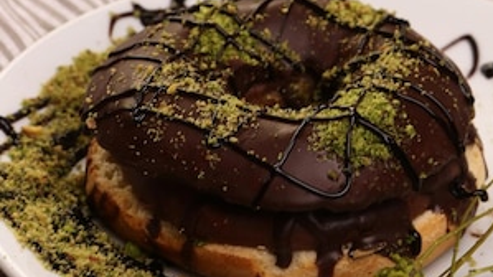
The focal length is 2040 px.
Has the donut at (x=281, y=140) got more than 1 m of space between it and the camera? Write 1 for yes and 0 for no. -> 0
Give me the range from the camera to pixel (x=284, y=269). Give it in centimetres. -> 52.6 cm
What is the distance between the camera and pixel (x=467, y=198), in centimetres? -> 55.6 cm
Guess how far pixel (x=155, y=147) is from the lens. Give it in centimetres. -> 53.0 cm
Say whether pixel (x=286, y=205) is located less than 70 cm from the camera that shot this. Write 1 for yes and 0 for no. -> 1
